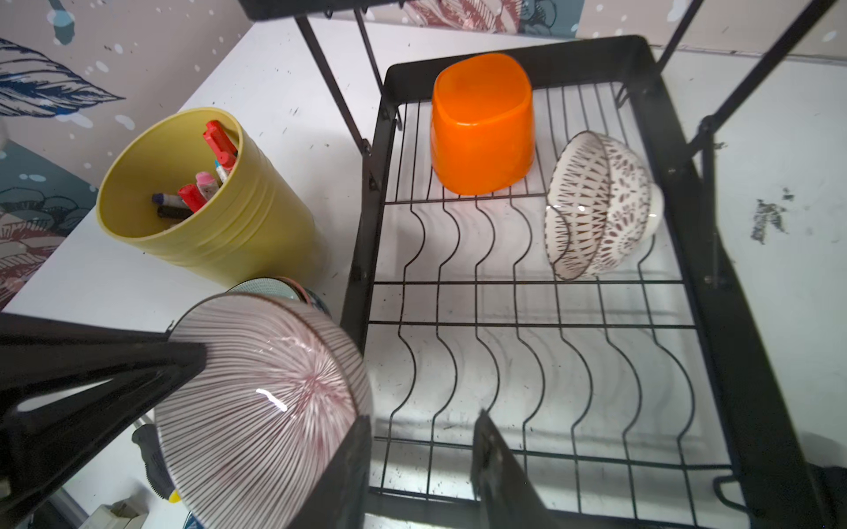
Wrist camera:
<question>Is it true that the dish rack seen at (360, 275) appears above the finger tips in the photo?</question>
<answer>yes</answer>
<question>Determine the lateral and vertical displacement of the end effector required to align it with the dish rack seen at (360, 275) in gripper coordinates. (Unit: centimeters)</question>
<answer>left 5.3; down 4.7</answer>
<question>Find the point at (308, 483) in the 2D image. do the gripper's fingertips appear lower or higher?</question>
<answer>higher</answer>
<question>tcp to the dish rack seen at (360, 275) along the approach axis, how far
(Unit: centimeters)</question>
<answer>17.6</answer>
